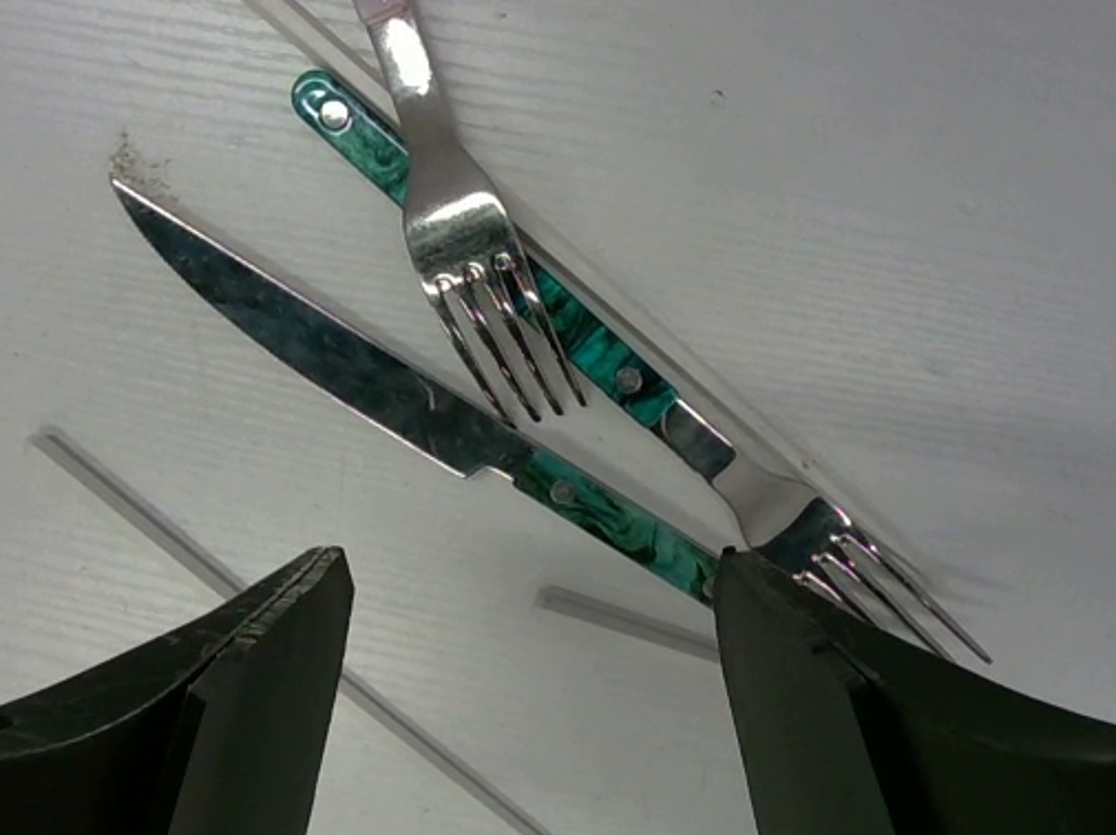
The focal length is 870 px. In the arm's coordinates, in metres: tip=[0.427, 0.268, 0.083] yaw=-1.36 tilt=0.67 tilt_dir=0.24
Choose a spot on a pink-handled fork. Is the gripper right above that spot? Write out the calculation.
Pink-handled fork: pixel (458, 230)
Where the gripper would land: (538, 477)
Gap right in the image ≈ -0.018 m
Gap up in the image ≈ 0.060 m
Image right, in the arm's axes = (cos(yaw), sin(yaw)) = (cos(-1.36), sin(-1.36)) = (0.209, -0.978)
Image up, in the arm's axes = (-sin(yaw), cos(yaw)) = (0.978, 0.209)
Move = gap right · image right + gap up · image up = -0.018 · (0.209, -0.978) + 0.060 · (0.978, 0.209) = (0.055, 0.030) m
New position = tip + move = (0.427, 0.268) + (0.055, 0.030) = (0.482, 0.298) m
Distance to move = √(0.055² + 0.030²) = 0.063 m
Lined up (within 0.02 m)? 0.063 ≥ 0.02, so no
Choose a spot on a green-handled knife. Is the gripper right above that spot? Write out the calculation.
Green-handled knife: pixel (381, 385)
Where the gripper would land: (538, 477)
Gap right in the image ≈ -0.039 m
Gap up in the image ≈ 0.023 m
Image right, in the arm's axes = (cos(yaw), sin(yaw)) = (cos(-1.36), sin(-1.36)) = (0.209, -0.978)
Image up, in the arm's axes = (-sin(yaw), cos(yaw)) = (0.978, 0.209)
Move = gap right · image right + gap up · image up = -0.039 · (0.209, -0.978) + 0.023 · (0.978, 0.209) = (0.014, 0.043) m
New position = tip + move = (0.427, 0.268) + (0.014, 0.043) = (0.441, 0.311) m
Distance to move = √(0.014² + 0.043²) = 0.045 m
Lined up (within 0.02 m)? 0.045 ≥ 0.02, so no
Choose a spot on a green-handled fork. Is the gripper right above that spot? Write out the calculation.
Green-handled fork: pixel (712, 438)
Where the gripper would land: (538, 477)
Gap right in the image ≈ 0.044 m
Gap up in the image ≈ 0.009 m
Image right, in the arm's axes = (cos(yaw), sin(yaw)) = (cos(-1.36), sin(-1.36)) = (0.209, -0.978)
Image up, in the arm's axes = (-sin(yaw), cos(yaw)) = (0.978, 0.209)
Move = gap right · image right + gap up · image up = 0.044 · (0.209, -0.978) + 0.009 · (0.978, 0.209) = (0.018, -0.041) m
New position = tip + move = (0.427, 0.268) + (0.018, -0.041) = (0.445, 0.227) m
Distance to move = √(0.018² + (-0.041)²) = 0.045 m
Lined up (within 0.02 m)? 0.045 ≥ 0.02, so no
